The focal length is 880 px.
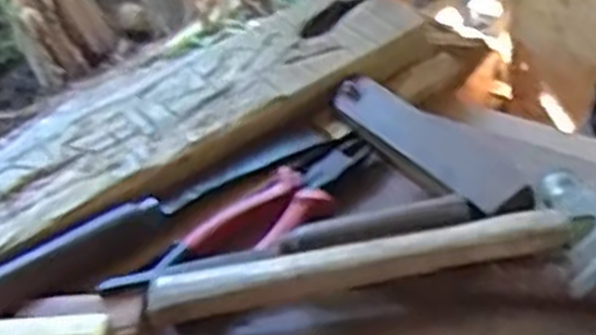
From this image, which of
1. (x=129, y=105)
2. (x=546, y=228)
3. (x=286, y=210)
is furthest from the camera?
(x=129, y=105)

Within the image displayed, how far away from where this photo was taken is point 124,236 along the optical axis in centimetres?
63.1

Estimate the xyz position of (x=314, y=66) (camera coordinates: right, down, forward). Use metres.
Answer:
(0.014, -0.082, 0.712)

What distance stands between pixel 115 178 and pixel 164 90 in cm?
9.7

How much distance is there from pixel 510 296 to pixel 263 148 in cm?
23.7

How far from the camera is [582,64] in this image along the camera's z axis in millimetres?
876

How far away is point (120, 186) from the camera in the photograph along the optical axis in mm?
652

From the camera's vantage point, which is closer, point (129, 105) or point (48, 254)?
point (48, 254)

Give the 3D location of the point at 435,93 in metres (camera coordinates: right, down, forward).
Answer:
(0.116, -0.063, 0.730)

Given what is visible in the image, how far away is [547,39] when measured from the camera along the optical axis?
2.906ft

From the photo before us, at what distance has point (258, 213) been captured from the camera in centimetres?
62.8

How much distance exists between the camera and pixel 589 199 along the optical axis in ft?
1.729

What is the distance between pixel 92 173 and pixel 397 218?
0.236 meters

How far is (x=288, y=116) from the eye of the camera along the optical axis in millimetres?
689

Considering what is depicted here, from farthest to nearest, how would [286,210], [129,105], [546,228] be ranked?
[129,105]
[286,210]
[546,228]

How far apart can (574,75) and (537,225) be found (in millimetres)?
416

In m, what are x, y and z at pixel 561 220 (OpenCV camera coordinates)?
(0.159, 0.032, 0.519)

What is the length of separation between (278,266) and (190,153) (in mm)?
149

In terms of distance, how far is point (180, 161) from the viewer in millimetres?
662

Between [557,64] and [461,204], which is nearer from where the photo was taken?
[461,204]

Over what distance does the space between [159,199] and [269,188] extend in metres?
0.081

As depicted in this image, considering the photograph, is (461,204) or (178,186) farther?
(178,186)

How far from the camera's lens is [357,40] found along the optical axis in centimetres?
71.7
